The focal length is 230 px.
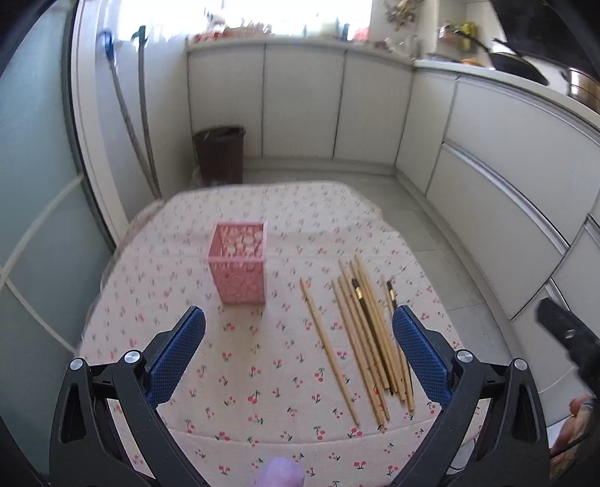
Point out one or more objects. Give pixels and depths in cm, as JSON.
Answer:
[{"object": "pink holder", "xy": [237, 272], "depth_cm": 28.3}]

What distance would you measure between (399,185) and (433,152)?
0.41m

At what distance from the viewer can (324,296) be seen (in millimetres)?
357

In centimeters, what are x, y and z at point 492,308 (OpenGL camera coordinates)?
(71.3, -23.8, -60.8)

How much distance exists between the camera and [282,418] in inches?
8.39

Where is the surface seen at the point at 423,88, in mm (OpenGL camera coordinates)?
(644, 810, -871)

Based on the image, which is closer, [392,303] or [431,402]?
[431,402]

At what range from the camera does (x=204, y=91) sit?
940 millimetres

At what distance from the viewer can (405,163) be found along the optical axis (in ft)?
3.91

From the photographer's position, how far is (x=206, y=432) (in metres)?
0.19

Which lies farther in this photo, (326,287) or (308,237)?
(308,237)

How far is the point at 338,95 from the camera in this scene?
1026 millimetres

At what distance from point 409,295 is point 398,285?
2.8cm

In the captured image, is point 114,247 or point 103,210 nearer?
point 103,210

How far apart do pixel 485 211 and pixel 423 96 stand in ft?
2.30

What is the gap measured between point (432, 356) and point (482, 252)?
0.87 m

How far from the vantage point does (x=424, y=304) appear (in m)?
0.35

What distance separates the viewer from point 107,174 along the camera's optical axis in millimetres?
350
